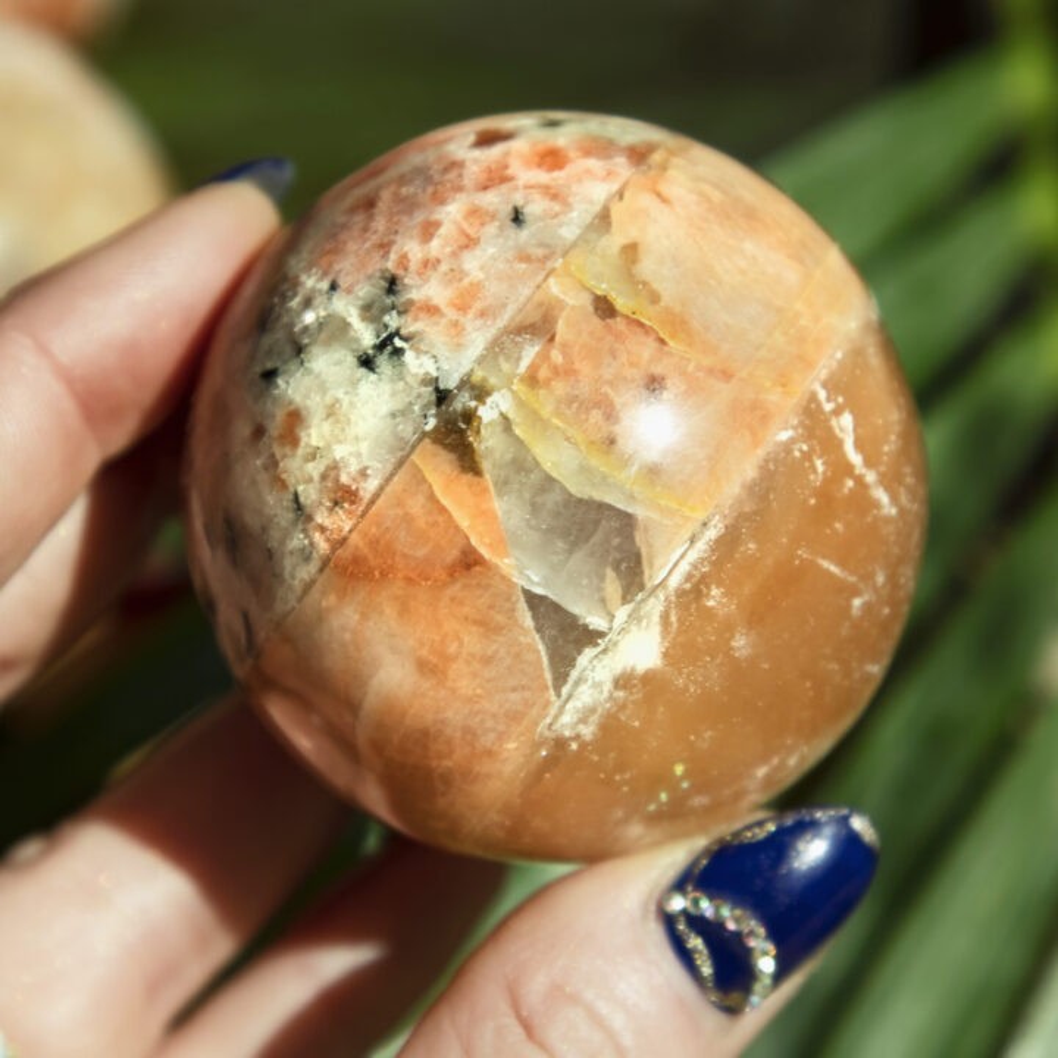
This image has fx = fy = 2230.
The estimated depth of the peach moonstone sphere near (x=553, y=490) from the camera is seventeen centimetres.
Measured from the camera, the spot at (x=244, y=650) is nineteen centimetres away.
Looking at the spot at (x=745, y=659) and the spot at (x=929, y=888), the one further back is the spot at (x=929, y=888).
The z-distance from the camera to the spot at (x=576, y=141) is eighteen centimetres.
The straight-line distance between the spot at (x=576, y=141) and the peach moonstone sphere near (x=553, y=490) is three centimetres.
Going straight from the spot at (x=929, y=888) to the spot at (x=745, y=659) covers six centimetres.
